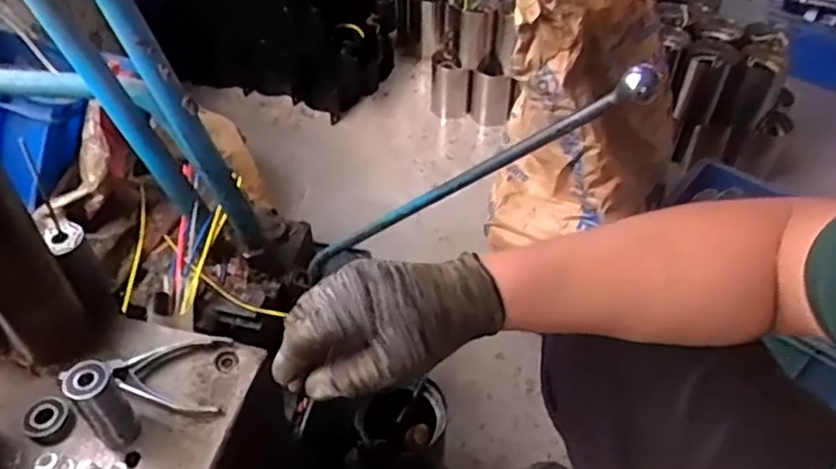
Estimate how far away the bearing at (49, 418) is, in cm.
53.9
